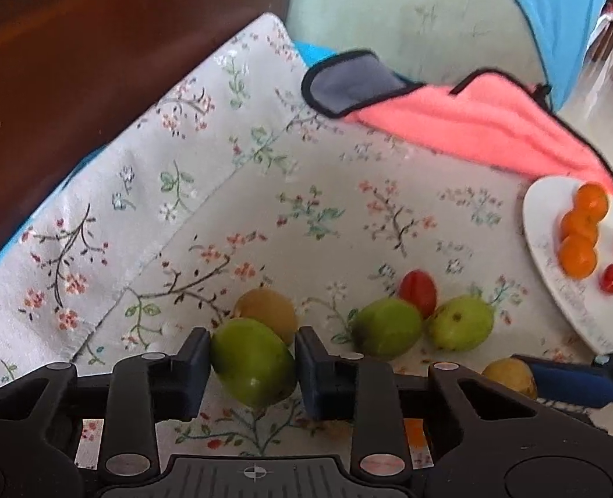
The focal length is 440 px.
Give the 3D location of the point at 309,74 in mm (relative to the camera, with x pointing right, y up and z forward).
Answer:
(5, 144, 341)

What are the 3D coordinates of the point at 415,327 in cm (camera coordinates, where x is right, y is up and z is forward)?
(5.1, -3.6, 19.5)

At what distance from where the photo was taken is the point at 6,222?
16.8 centimetres

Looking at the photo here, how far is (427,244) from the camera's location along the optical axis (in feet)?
0.839

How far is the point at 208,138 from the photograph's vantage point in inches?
10.13

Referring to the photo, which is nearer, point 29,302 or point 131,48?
point 29,302

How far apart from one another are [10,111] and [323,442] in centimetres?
19.2

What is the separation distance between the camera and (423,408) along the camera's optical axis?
0.096 metres

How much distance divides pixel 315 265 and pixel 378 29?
30.9 centimetres

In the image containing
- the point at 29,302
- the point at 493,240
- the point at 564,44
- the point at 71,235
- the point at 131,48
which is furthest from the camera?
the point at 564,44

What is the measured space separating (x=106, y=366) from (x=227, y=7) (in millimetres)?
260

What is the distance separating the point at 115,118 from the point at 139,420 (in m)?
0.196

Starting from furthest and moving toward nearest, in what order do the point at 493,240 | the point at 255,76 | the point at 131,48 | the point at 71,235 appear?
1. the point at 255,76
2. the point at 493,240
3. the point at 131,48
4. the point at 71,235

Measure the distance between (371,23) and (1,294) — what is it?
0.417m

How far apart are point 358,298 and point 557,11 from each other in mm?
350

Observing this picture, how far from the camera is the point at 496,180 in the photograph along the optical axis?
32.7 cm

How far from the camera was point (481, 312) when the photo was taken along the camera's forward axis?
20.1 centimetres

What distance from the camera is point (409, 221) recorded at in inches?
10.48

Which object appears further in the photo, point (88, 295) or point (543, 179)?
point (543, 179)

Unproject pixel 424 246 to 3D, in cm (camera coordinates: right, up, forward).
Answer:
(7.0, 0.1, 25.4)

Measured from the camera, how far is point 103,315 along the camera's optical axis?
184 millimetres

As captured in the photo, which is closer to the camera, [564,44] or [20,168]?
[20,168]

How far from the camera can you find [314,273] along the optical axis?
0.224 metres
